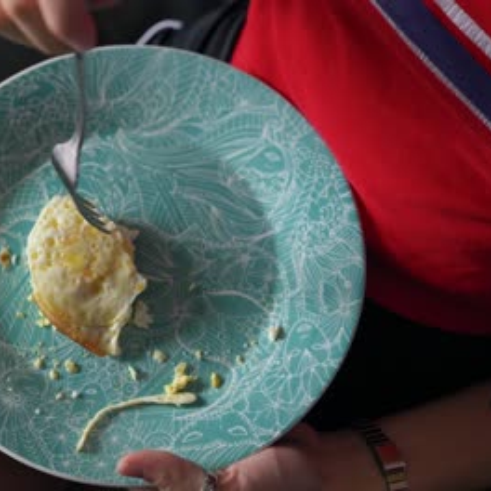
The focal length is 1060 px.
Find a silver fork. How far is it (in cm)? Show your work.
Location: (73, 157)
Edges: (75, 53), (90, 224)
Apparent size = sqrt((90 - 75)**2 + (224 - 53)**2) = 172 px
Actual size ~ 10.0 cm
Depth = focal length * actual size / apparent size = 1060 * 10.0 / 172 = 61.6 cm
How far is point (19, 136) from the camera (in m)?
0.648
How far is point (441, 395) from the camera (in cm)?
67.8
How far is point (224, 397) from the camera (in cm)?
60.4
